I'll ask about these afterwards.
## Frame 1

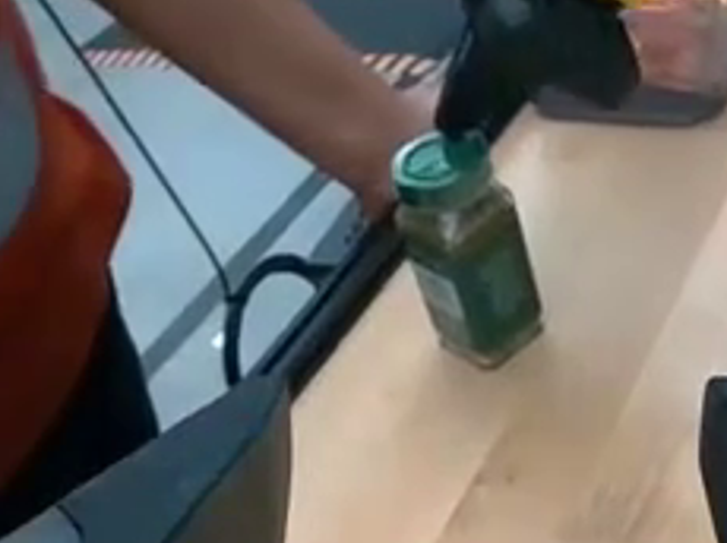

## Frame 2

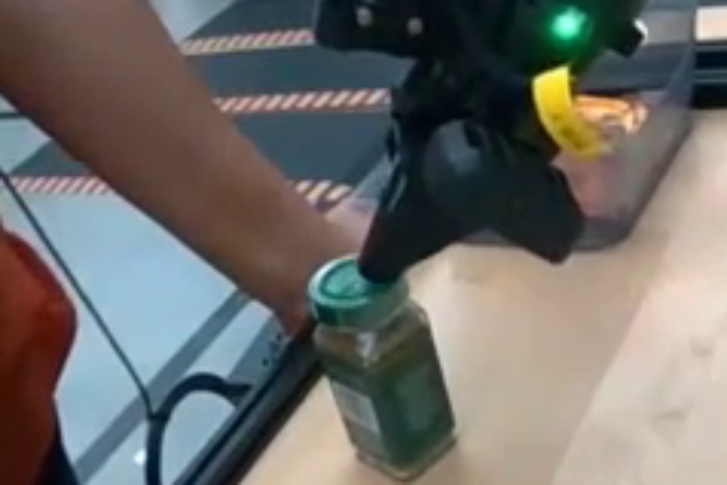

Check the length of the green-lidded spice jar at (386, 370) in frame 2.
Roughly 0.114 m.
